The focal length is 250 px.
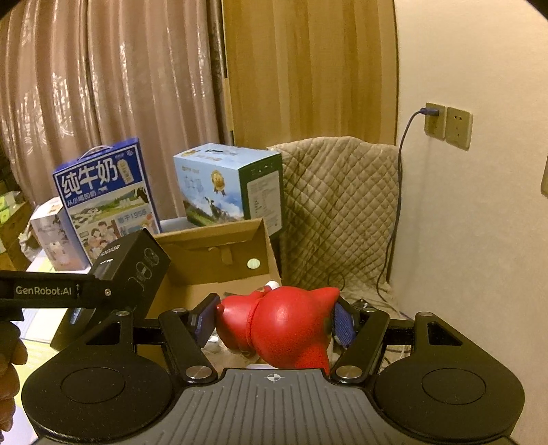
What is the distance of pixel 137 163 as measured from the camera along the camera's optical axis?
0.509 m

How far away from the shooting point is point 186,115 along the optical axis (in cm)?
131.8

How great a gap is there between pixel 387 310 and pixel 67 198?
3.270 feet

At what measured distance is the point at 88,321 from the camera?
127 mm

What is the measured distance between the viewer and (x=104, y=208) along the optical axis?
1.682ft

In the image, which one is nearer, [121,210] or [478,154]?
[478,154]

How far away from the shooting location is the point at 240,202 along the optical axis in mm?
512

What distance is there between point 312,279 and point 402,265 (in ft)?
1.075

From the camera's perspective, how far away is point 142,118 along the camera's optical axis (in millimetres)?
1290

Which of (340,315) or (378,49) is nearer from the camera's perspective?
(340,315)

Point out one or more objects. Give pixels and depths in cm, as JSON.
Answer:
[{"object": "quilted brown blanket", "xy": [339, 205], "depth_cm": 74.8}]

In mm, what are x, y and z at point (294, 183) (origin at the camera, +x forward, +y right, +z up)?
(699, 57, 149)

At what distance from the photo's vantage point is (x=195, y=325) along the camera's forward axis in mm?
98

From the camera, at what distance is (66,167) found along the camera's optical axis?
0.425 metres

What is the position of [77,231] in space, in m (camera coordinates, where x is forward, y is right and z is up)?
(0.496, -0.480, 0.013)

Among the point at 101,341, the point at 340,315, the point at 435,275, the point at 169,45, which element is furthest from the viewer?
the point at 169,45

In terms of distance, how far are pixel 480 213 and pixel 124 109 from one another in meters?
1.749

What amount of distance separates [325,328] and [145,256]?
16.2 cm
